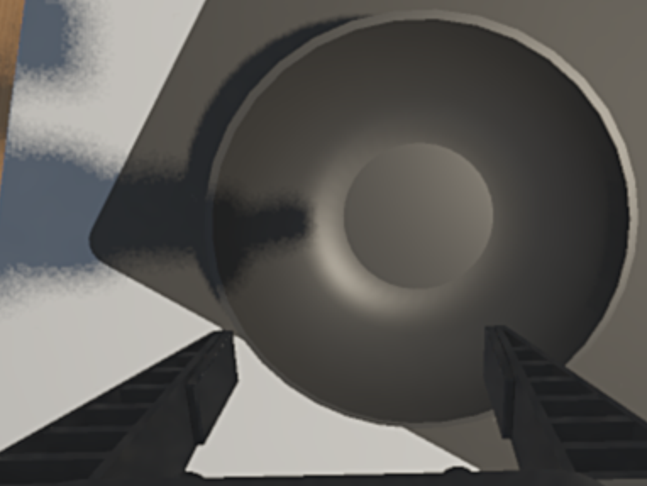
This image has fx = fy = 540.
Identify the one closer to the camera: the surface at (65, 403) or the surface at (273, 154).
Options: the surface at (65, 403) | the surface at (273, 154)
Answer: the surface at (273, 154)
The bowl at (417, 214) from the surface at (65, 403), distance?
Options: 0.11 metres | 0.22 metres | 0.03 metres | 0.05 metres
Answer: 0.22 metres
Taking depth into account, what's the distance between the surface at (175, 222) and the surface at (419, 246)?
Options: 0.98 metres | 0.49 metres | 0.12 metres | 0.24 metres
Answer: 0.12 metres
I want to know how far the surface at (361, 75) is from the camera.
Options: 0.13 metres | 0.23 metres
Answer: 0.23 metres
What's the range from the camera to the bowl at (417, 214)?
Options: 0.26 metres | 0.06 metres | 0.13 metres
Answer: 0.26 metres
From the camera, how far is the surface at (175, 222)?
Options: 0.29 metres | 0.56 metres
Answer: 0.29 metres
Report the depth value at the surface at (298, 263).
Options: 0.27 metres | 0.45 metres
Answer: 0.27 metres
